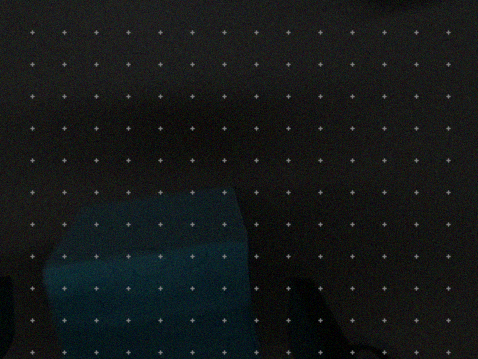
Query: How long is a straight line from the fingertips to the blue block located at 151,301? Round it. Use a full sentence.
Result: The Euclidean distance from the gripper fingertips to the blue block located at 151,301 is 0.03 metres.
